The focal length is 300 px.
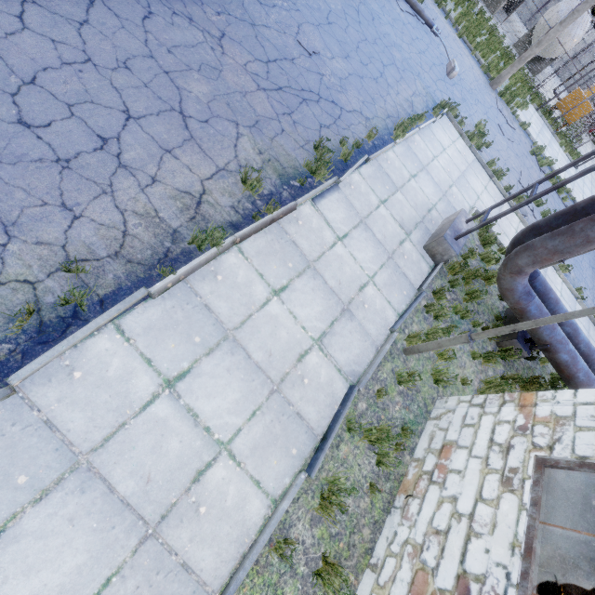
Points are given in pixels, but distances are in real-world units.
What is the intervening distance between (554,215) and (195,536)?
8634mm

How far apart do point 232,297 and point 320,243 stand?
2.13 m

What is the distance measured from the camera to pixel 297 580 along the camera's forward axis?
11.7ft

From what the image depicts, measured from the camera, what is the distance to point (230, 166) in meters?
5.07

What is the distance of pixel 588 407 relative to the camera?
3.82 meters

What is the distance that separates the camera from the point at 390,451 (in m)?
4.59

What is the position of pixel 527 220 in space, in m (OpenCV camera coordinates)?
(9.31, -3.10, 12.03)

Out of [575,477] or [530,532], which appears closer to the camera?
[530,532]

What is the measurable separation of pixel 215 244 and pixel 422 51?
13.7 meters

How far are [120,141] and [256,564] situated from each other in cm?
569

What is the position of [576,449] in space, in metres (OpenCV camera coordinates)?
(3.30, 1.80, 3.52)

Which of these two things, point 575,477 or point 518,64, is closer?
point 575,477

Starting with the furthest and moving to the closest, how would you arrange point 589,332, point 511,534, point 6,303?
point 589,332 → point 511,534 → point 6,303

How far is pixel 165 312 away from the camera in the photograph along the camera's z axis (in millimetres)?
3770

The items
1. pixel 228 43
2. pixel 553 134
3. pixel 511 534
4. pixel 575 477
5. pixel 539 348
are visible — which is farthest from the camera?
pixel 553 134

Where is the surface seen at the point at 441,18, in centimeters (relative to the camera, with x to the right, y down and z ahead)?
(741, -1441, 1534)

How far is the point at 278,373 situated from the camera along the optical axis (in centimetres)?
430

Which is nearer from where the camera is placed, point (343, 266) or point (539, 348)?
point (343, 266)

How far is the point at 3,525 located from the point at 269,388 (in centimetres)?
275

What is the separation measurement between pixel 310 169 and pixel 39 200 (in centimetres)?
436

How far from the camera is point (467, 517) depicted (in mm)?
3705

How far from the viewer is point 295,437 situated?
4117 millimetres

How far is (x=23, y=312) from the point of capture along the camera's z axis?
2.87m
